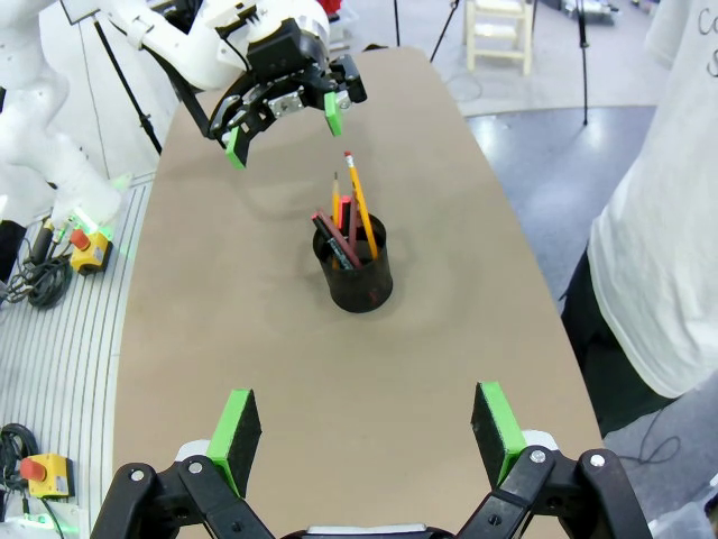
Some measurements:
Estimate depth: the pens at [346, 217]. Answer in a sentence. The distance from the camera to the pens at [346, 217] comes out to 45.8 cm.
Distance of the surface at [379, 111] from the lens? Answer in a sentence. The surface at [379, 111] is at a depth of 72.2 cm.
the depth at the surface at [458, 73]? Answer in a sentence. The distance from the camera to the surface at [458, 73] comes out to 236.8 cm.
